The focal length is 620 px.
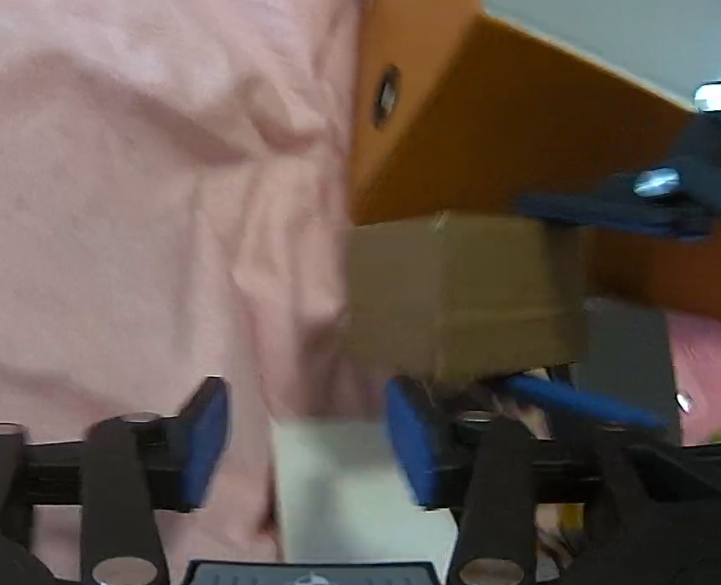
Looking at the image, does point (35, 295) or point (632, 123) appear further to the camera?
point (632, 123)

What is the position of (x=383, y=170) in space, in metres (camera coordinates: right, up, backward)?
(0.008, 0.043, -0.218)

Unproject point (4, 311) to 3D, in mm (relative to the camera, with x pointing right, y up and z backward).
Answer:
(-75, -5, -117)

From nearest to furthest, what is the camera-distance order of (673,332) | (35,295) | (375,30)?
(35,295), (375,30), (673,332)

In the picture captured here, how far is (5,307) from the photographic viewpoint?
4.63 inches

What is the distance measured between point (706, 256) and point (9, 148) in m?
0.279

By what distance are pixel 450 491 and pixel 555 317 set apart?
10.5 centimetres

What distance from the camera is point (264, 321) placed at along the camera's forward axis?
7.54 inches

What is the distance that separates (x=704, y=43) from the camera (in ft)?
1.312

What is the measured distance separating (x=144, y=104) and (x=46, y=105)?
0.038 meters

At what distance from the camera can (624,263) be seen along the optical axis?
0.868ft

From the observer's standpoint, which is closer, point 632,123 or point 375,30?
point 632,123

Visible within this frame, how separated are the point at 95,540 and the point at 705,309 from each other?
0.332 metres

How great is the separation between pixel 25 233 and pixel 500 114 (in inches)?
5.74

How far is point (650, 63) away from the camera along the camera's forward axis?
423mm

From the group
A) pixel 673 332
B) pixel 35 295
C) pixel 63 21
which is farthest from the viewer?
pixel 673 332

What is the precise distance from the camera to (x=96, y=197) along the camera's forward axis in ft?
0.492

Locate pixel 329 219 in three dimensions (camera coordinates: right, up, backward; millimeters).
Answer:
(-12, 28, -240)

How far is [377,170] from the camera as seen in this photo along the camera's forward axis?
8.67 inches

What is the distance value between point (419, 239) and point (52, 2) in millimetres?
148

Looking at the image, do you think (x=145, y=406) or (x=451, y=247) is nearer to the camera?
(x=145, y=406)

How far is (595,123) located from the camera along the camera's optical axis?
19.3 centimetres

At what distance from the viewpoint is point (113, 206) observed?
0.154 meters
